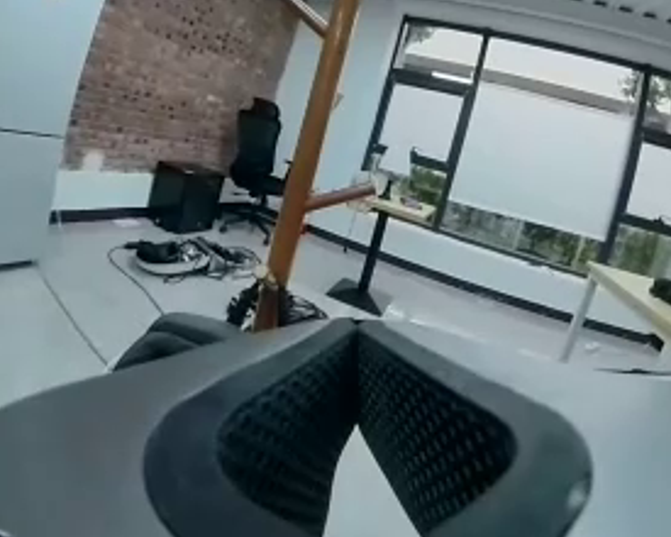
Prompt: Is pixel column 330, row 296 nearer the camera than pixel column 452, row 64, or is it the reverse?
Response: Pixel column 330, row 296

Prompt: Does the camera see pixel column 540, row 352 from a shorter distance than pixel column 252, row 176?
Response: Yes

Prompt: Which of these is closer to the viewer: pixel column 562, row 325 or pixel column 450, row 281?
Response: Pixel column 562, row 325

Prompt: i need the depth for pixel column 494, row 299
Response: Approximately 3.28 m

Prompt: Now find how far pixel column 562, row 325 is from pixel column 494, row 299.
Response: Approximately 0.64 m

